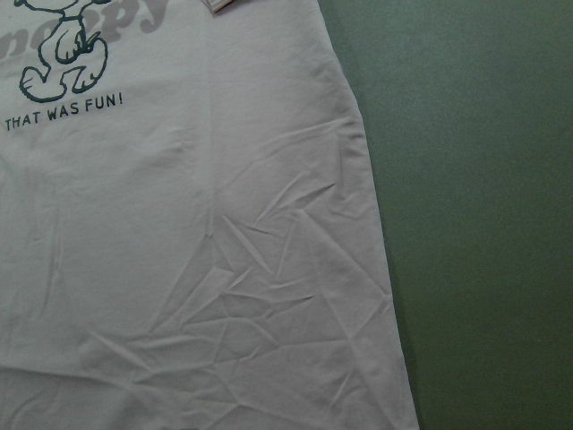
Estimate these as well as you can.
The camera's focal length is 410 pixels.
does the camera sit more than 20 cm from the spot at pixel (414, 188)
(a) Yes
(b) No
a
does the camera sit more than 55 cm from the spot at pixel (367, 86)
(a) No
(b) Yes
a
does the camera sit more than 30 cm from the spot at pixel (521, 345)
(a) Yes
(b) No
b
does the camera sit more than 10 cm from the spot at pixel (558, 262)
(a) No
(b) Yes
b
does the camera sit more than 10 cm from the spot at pixel (337, 184)
(a) No
(b) Yes
b
does the camera sit more than 20 cm from the spot at pixel (241, 119)
(a) Yes
(b) No
a
